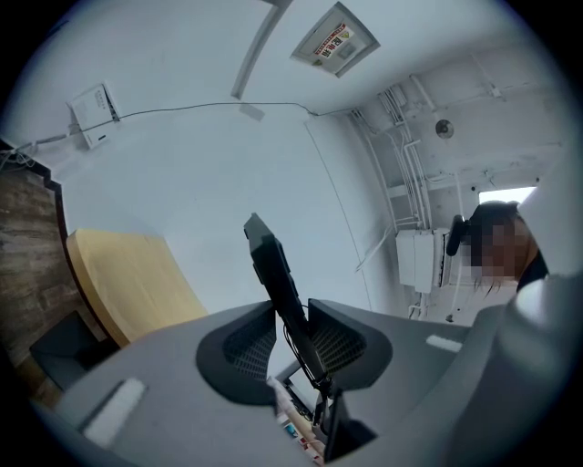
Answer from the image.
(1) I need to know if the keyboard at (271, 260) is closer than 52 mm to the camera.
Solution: no
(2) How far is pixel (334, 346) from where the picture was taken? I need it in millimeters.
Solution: Somewhere near 71 mm.
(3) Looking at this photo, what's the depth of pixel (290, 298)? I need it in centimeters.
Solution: Depth: 8.9 cm.
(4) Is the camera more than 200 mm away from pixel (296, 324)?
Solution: no
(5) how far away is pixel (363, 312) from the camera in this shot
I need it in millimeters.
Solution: I'd estimate 71 mm.
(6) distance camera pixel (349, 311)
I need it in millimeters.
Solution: Maybe 75 mm.
